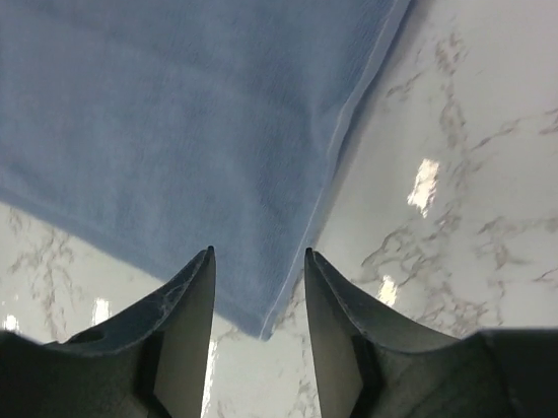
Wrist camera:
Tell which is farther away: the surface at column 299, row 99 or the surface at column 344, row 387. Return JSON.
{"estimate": "surface at column 299, row 99"}
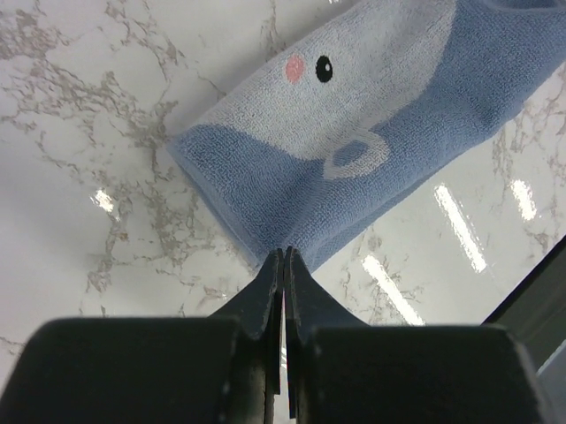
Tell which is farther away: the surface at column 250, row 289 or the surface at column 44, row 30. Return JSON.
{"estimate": "surface at column 44, row 30"}
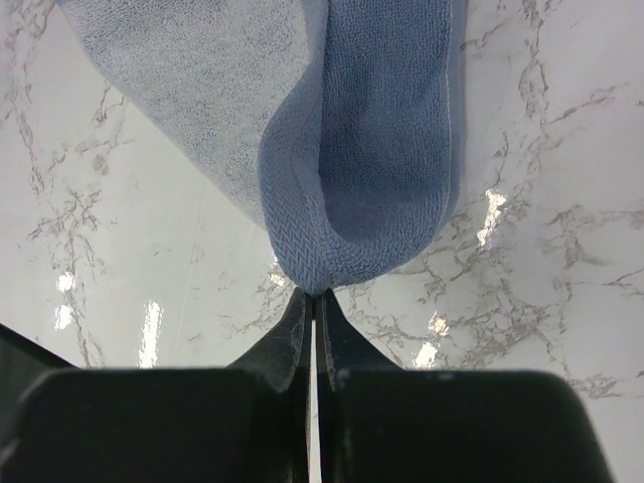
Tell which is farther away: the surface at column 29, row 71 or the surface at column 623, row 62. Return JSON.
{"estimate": "surface at column 29, row 71"}
